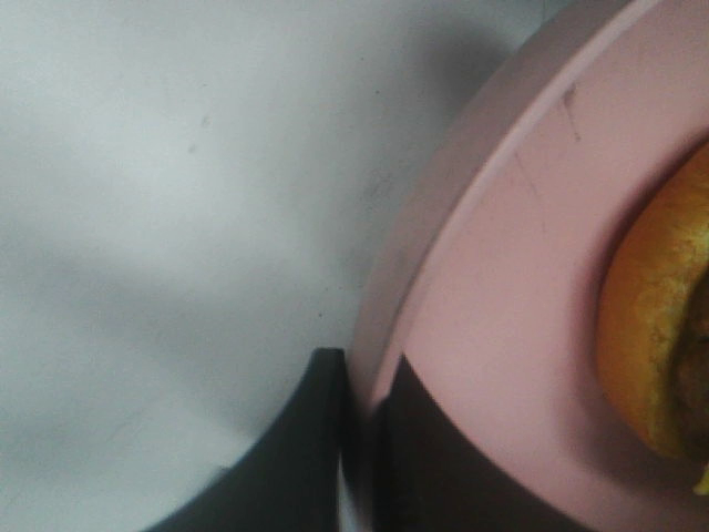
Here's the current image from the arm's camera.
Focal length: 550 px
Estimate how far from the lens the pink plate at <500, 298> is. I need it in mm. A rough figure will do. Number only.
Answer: 127
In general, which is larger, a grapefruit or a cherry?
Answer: A grapefruit
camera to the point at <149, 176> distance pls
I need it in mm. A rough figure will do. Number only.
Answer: 179
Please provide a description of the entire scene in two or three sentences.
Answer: A pink plate with a raised rim occupies the right side of the view, and a golden-brown, bread-like item with a darker filling rests on it. Dark gripper fingers are positioned at the rim of the plate near the bottom of the image. The left side shows a pale, whitish-grey surface with soft shadows and a few small specks.
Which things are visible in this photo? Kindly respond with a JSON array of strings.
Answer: ["pink plate", "golden-brown bread-like item with a darker filling", "dark gripper fingers", "pale whitish-grey surface"]
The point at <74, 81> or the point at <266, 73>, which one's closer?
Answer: point at <74, 81>
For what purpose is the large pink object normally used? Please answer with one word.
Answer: Serving
